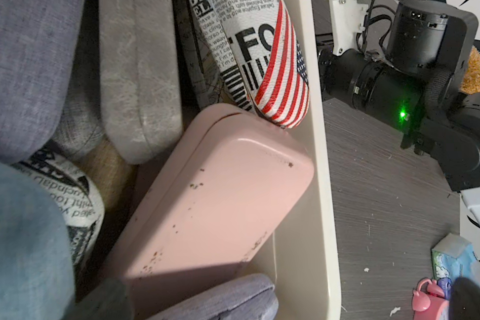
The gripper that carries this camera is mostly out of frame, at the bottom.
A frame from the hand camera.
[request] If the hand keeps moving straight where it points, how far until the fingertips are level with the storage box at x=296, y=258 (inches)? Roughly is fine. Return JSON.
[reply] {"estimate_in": 4}
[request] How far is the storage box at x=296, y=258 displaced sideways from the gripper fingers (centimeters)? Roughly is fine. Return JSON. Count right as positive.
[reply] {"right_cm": 1}
